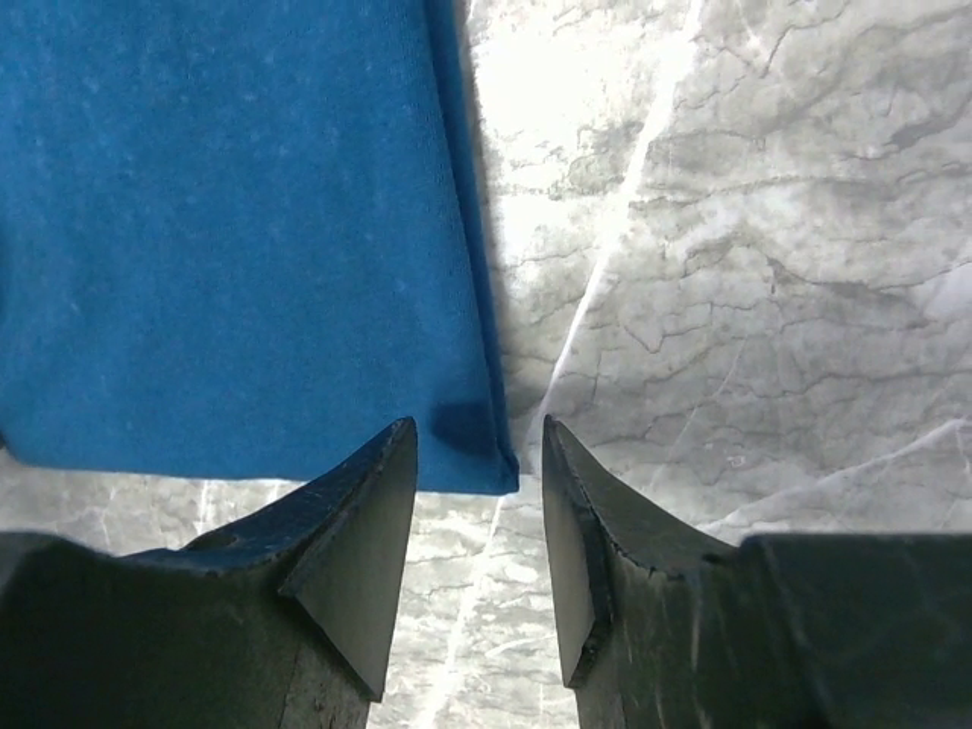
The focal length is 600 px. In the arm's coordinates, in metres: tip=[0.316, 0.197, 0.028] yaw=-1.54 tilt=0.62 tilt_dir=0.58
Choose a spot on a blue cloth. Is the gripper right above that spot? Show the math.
Blue cloth: pixel (245, 280)
Where the gripper would land: (491, 418)
Gap right in the image ≈ -0.075 m
Gap up in the image ≈ 0.032 m
Image right, in the arm's axes = (cos(yaw), sin(yaw)) = (cos(-1.54), sin(-1.54)) = (0.031, -1.000)
Image up, in the arm's axes = (-sin(yaw), cos(yaw)) = (1.000, 0.031)
Move = gap right · image right + gap up · image up = -0.075 · (0.031, -1.000) + 0.032 · (1.000, 0.031) = (0.030, 0.076) m
Target = tip + move = (0.316, 0.197) + (0.030, 0.076) = (0.346, 0.273) m
Length of the move = √(0.030² + 0.076²) = 0.082 m
Lined up (within 0.02 m)? 0.082 ≥ 0.02, so no
